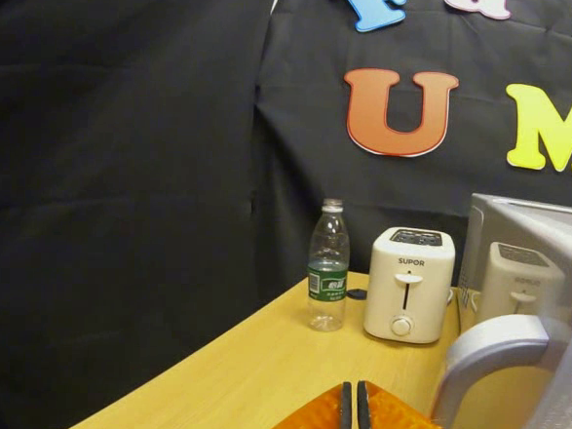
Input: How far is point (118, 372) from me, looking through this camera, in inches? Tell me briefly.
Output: Measured from the camera, point (118, 372) is 23.2 in away.
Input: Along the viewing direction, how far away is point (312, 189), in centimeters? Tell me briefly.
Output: Point (312, 189) appears at a camera distance of 80.6 cm.
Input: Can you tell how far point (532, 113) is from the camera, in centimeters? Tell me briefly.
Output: The estimated depth of point (532, 113) from the camera is 59.6 cm.
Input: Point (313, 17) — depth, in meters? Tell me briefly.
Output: The depth of point (313, 17) is 0.795 m.
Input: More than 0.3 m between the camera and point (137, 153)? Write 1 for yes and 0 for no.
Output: 1
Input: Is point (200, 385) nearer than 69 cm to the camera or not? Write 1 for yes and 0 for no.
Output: 1
